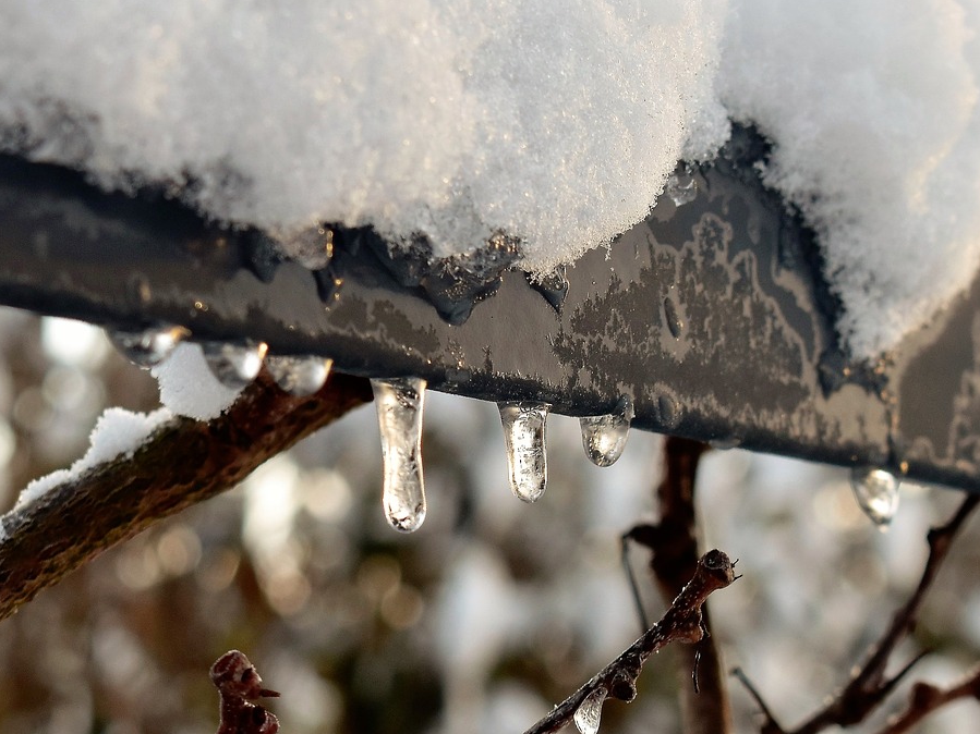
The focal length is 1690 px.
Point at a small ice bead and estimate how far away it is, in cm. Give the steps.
Location: (401, 450)
Edge pixels: (398, 377), (406, 530)
Size in pixels = sqrt((406 - 398)^2 + (530 - 377)^2) = 153 px
Physical size ≈ 2.4 cm
Depth = focal length * physical size / size in pixels = 1690 * 2.4 / 153 = 26.5 cm
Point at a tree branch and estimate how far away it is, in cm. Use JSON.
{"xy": [32, 569], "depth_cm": 30.7}
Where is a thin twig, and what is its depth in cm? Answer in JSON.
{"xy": [615, 670], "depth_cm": 29.1}
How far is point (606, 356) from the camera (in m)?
0.267
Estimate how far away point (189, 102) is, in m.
0.218
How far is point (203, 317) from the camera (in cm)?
22.2
